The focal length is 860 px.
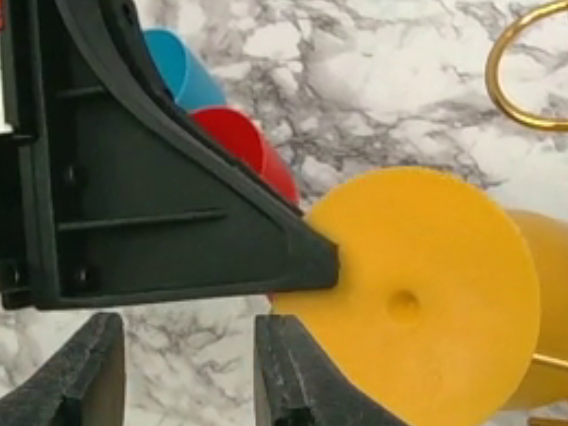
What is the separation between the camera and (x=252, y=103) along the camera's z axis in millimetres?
722

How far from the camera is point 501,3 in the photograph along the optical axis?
0.662 m

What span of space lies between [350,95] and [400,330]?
0.466 meters

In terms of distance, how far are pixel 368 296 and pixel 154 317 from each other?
1.480 feet

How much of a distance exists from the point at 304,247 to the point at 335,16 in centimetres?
51.6

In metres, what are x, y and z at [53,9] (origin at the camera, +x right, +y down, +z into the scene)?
(-0.067, -0.059, 0.247)

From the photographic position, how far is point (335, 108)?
685 millimetres

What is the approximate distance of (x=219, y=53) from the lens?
76.4cm

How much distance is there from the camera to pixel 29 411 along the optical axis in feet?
0.315

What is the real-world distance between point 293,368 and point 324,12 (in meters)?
0.649

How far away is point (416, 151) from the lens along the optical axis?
25.08 inches

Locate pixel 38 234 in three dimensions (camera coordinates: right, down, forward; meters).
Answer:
(-0.071, 0.006, 0.243)

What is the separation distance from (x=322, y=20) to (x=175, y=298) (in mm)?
522

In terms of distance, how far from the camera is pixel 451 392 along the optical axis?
22.7cm

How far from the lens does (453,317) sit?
0.229 meters

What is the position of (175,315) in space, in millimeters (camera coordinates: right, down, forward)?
(-84, 79, 662)

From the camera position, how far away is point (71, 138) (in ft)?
0.818

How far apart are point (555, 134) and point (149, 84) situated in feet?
1.313
